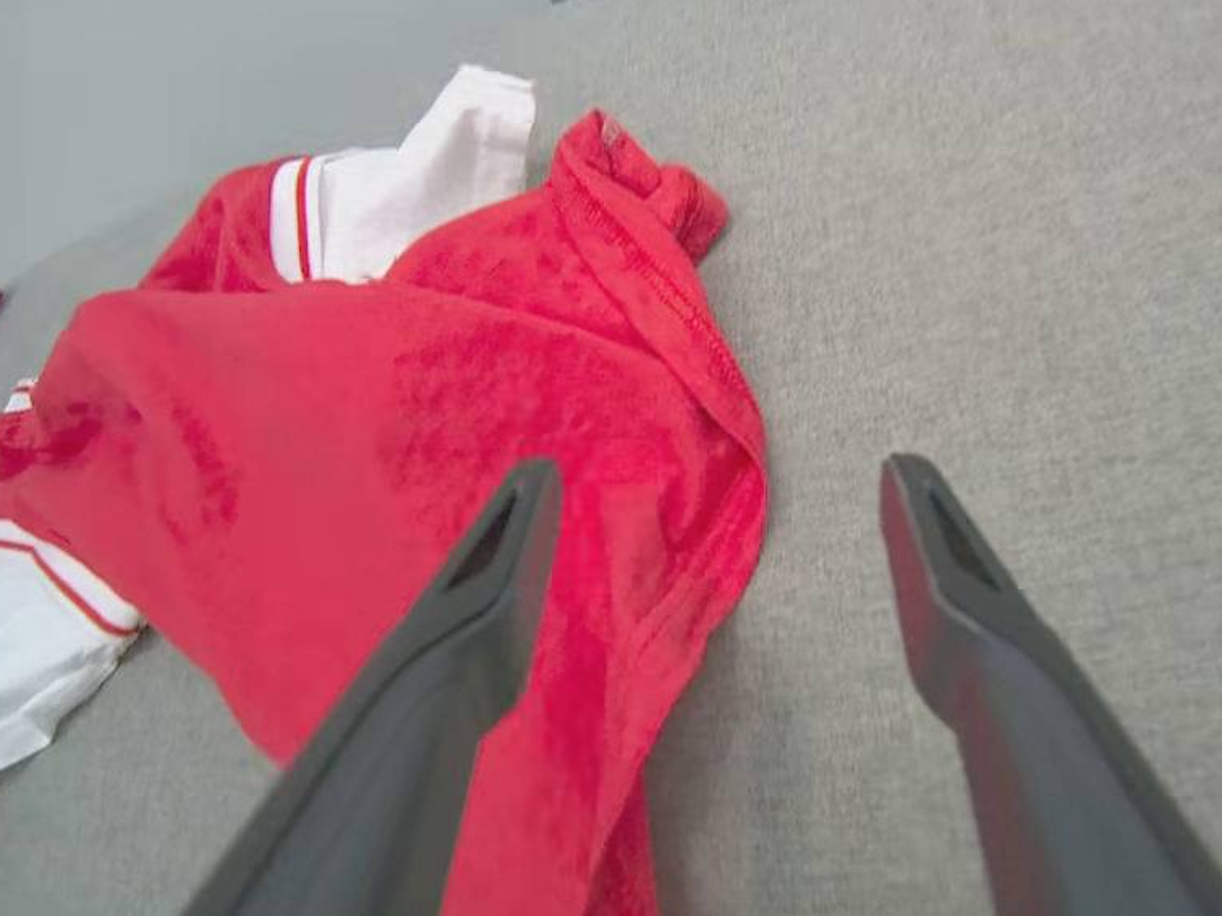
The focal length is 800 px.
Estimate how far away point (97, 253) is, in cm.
50.3
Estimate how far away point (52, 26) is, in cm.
73.7
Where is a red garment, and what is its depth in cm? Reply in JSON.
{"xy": [272, 434], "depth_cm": 23.7}
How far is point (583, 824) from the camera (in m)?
0.18
